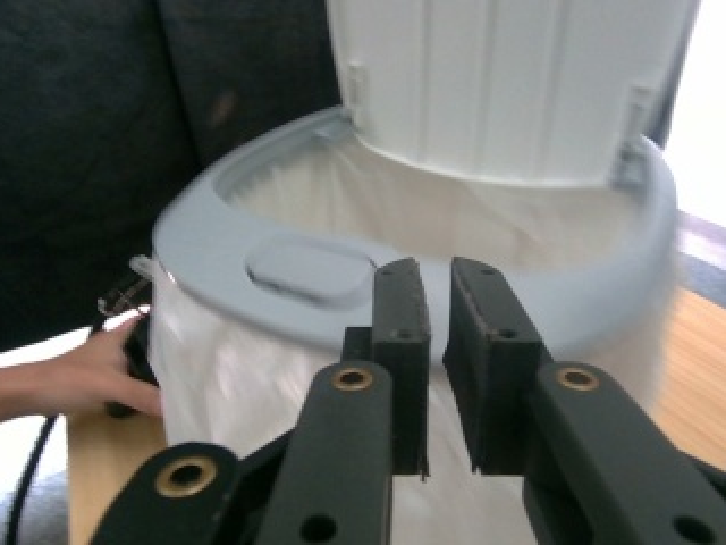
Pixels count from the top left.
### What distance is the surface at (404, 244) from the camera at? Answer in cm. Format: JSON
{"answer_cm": 32.3}

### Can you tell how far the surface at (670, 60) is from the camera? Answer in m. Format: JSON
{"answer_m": 0.195}

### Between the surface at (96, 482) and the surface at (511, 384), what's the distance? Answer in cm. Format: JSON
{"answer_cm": 41.1}

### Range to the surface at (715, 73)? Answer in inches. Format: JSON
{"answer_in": 58.5}

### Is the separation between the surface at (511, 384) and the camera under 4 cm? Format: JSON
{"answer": false}

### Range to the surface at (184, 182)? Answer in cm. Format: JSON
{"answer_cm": 121.3}

